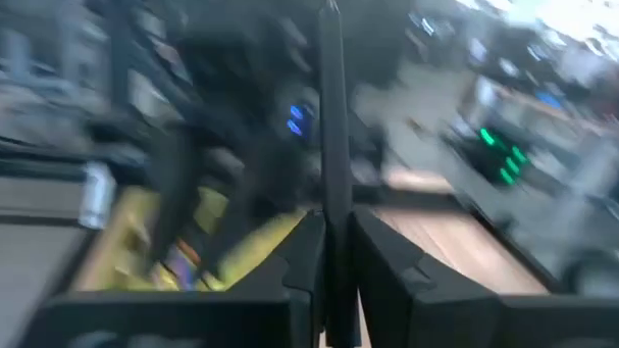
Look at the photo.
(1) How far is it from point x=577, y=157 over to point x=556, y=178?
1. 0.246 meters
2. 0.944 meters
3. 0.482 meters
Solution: 1. 0.246 meters
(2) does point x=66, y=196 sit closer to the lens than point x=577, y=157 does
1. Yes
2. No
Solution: 1. Yes
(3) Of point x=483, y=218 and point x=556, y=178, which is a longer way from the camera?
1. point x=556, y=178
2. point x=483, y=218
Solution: 1. point x=556, y=178
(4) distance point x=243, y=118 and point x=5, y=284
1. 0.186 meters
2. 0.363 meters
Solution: 2. 0.363 meters
